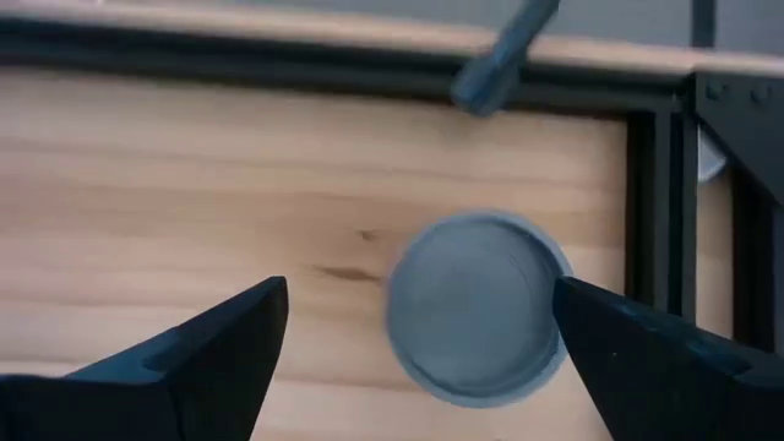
In the gripper's frame, the grey-topped can at (477, 308) sits relative to its pointing line, up or down, at 23 mm down.
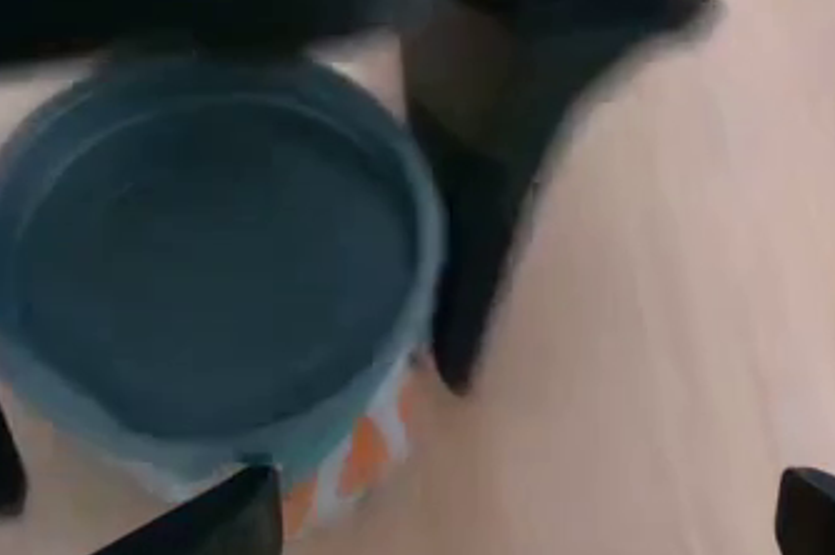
In the gripper's frame, the upright can sits relative to its pointing line, up or down, at 29 mm up.
